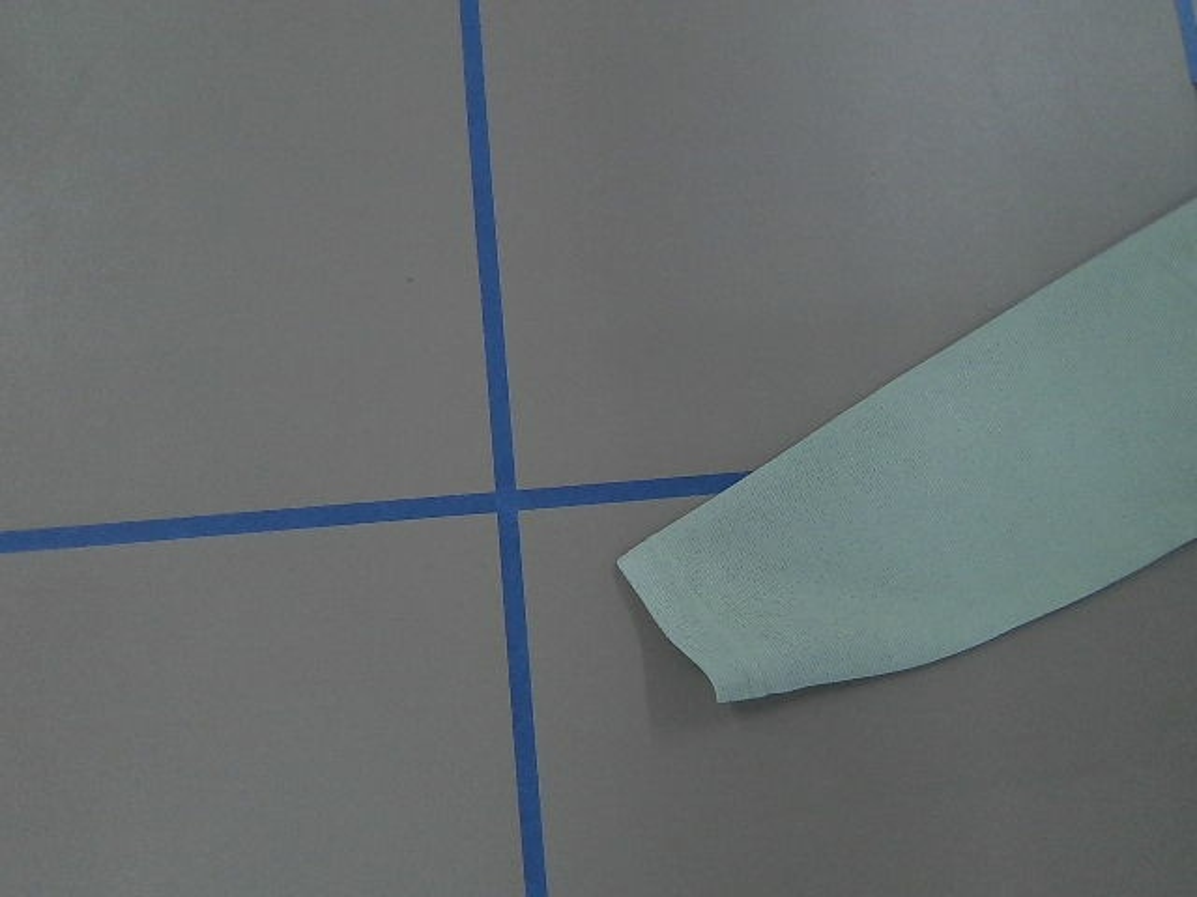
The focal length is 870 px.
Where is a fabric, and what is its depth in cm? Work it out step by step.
Pixel: (1016, 475)
Edges: (903, 376), (1043, 612)
Size in the image = sqrt((1043 - 903)^2 + (612 - 376)^2) = 274 px
Actual size: about 13.6 cm
Depth = focal length * actual size / size in the image = 870 * 13.6 / 274 = 43.2 cm
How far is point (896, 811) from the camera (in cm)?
41.7
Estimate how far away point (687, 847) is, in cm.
40.6
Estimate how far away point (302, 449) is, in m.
0.413
